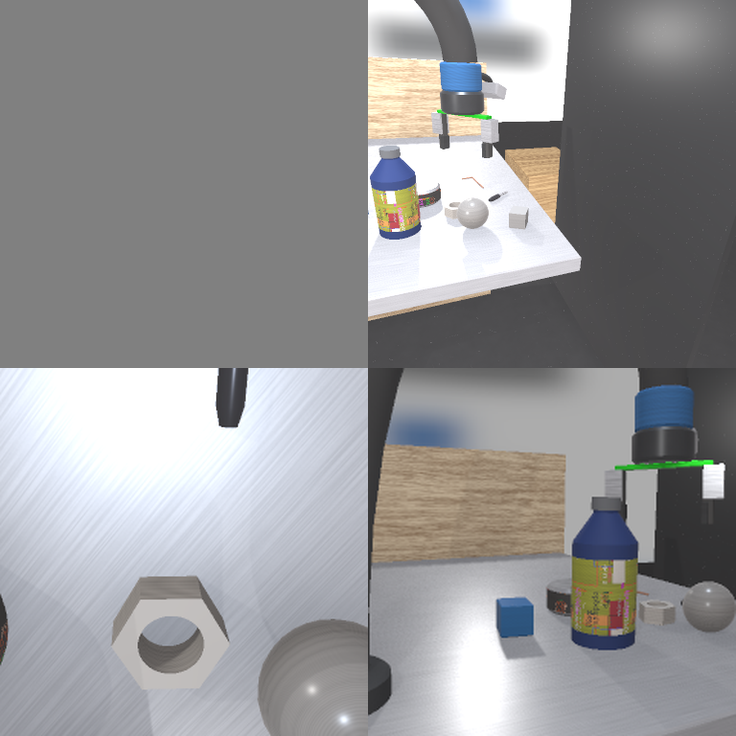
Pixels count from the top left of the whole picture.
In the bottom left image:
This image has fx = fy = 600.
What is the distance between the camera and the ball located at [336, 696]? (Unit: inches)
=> 8 inches
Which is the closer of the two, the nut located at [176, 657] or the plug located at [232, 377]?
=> the plug
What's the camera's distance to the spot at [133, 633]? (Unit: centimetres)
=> 22 centimetres
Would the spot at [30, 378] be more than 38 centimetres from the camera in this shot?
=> no
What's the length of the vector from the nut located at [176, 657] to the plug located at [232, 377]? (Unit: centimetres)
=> 11 centimetres
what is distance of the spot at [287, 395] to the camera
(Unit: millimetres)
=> 213 millimetres
